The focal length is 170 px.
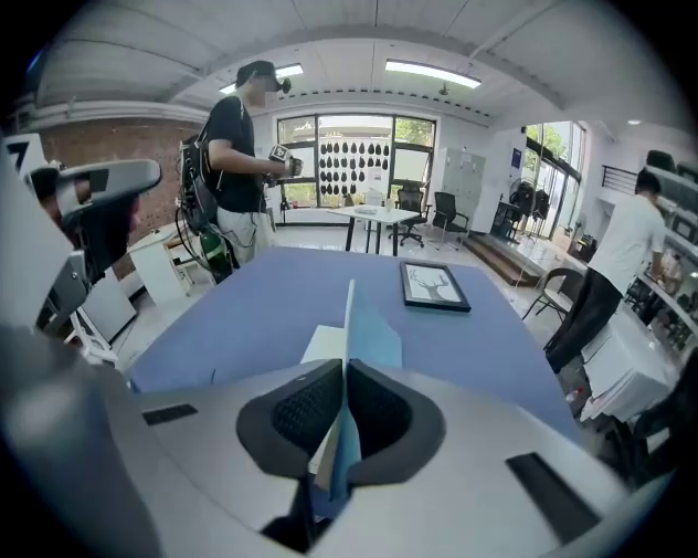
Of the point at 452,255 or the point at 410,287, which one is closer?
the point at 410,287

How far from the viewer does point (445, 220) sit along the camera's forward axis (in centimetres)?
251.4

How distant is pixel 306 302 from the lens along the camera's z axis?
0.350m

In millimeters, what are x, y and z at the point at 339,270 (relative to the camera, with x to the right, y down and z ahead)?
(-27, -25, 470)

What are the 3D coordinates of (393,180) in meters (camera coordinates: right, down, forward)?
(1.065, -2.342, 3.555)

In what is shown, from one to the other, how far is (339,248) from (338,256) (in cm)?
243.4

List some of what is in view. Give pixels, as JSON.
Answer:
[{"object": "notebook cover", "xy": [370, 332]}]

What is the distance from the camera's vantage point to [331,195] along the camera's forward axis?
12.630 ft

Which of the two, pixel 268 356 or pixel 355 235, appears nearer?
pixel 268 356

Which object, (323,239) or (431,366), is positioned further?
(323,239)

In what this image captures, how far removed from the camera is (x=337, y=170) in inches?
138.83

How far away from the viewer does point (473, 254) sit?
2.767 meters

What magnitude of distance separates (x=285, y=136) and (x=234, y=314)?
461.6cm

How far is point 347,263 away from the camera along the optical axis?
1.650ft

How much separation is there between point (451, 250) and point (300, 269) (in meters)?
3.225

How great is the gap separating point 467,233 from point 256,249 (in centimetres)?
422.0

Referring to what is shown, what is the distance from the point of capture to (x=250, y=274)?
1.446ft

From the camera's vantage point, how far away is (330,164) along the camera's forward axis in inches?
135.81
